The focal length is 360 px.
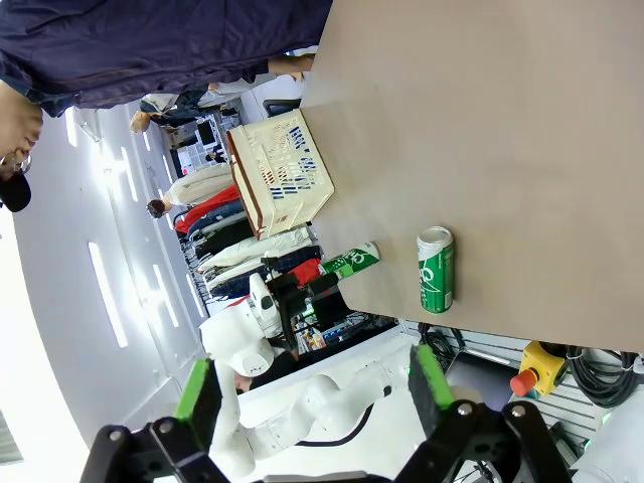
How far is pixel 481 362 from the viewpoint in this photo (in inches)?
29.26

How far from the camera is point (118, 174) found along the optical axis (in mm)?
4853

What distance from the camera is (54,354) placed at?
1866mm

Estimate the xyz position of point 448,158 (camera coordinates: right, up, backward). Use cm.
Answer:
(16.4, 11.8, -44.0)

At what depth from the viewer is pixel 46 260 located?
2.19m

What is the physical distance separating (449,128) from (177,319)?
6.00 metres

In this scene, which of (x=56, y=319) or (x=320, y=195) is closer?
(x=320, y=195)

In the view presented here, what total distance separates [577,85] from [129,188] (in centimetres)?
608.2

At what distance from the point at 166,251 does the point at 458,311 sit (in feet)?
20.43

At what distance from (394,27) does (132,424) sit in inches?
131.73

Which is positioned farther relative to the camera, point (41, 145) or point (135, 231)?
point (135, 231)

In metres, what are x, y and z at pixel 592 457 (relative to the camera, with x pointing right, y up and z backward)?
(0.359, -0.277, -0.320)

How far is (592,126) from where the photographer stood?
0.23 meters

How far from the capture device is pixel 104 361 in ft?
8.57

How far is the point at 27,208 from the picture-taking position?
2.06 metres

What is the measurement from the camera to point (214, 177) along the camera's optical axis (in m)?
2.50

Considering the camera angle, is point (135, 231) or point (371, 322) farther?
point (135, 231)

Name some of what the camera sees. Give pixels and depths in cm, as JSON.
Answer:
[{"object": "basket", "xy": [283, 176], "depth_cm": 88.2}]
